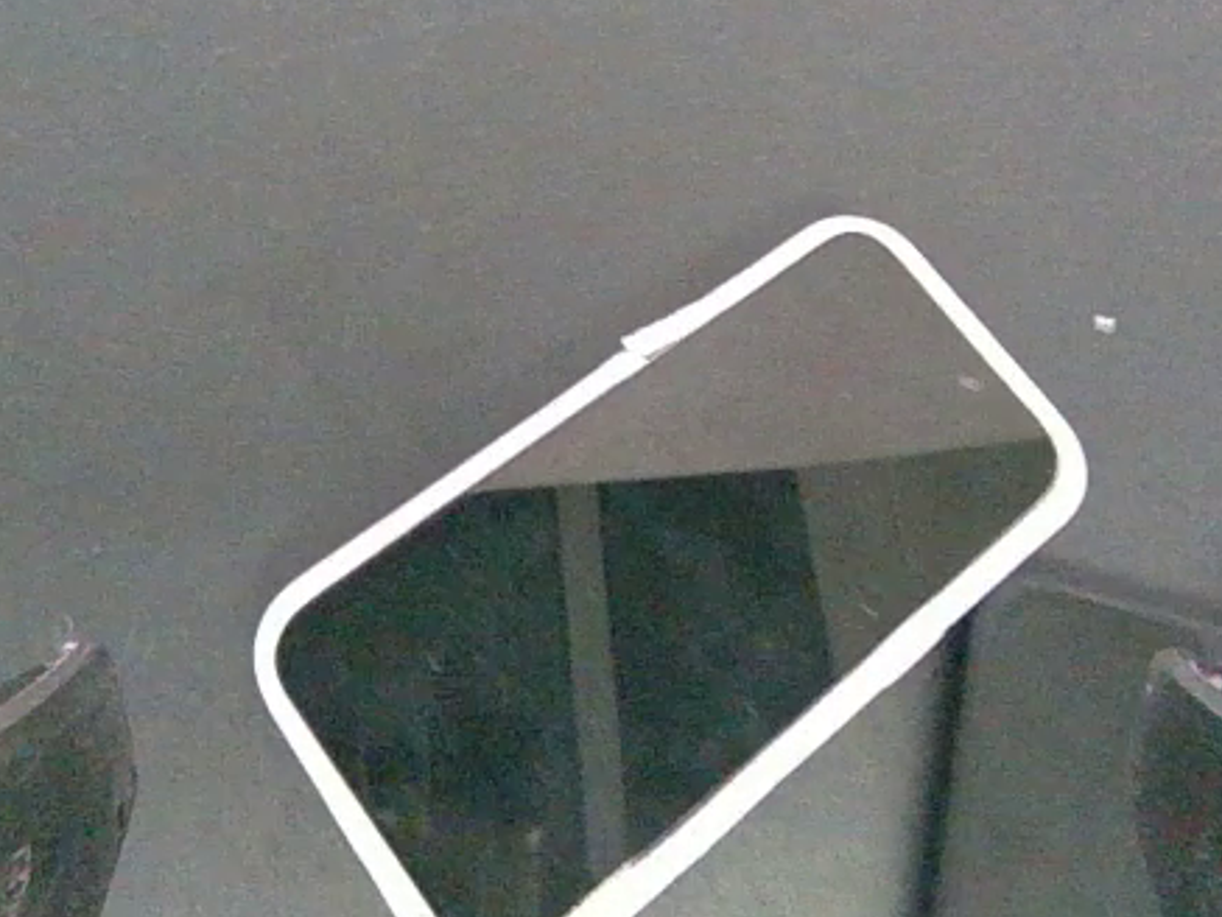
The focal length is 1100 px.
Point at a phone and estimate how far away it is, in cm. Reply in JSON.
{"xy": [549, 677], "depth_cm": 19.4}
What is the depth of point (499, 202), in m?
0.23
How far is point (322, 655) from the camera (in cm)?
18.9
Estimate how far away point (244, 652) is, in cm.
19.5
